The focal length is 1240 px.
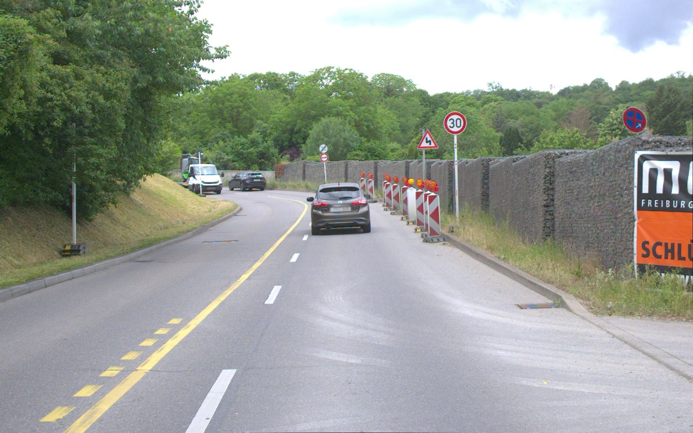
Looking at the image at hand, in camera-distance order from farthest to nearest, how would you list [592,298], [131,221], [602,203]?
[131,221]
[602,203]
[592,298]

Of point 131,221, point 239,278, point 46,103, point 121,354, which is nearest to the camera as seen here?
point 121,354

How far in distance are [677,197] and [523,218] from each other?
1161 centimetres

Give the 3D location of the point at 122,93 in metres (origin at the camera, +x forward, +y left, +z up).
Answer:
(27.00, 4.85, 2.56)

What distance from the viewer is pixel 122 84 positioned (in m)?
26.7

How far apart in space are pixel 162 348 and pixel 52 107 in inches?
541

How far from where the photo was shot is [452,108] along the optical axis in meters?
31.9

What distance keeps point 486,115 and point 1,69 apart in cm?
1457

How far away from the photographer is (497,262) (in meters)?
22.9

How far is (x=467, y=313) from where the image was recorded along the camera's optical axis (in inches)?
587

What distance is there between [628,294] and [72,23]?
16.8 meters

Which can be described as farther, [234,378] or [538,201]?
[538,201]

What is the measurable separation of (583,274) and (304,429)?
34.2 feet

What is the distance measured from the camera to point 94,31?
26311 millimetres

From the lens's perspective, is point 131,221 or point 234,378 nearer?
point 234,378

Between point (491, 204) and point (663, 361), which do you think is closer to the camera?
point (663, 361)

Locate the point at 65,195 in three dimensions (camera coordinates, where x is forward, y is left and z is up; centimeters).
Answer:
(3036, 683, 41)

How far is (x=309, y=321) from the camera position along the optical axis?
14374mm

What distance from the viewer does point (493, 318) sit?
14442 mm

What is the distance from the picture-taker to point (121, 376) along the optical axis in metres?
10.3

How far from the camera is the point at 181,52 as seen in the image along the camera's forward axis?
30.3m

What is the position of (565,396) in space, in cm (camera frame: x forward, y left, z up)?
(919, -164, -136)

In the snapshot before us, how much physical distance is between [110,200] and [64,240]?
15.6ft
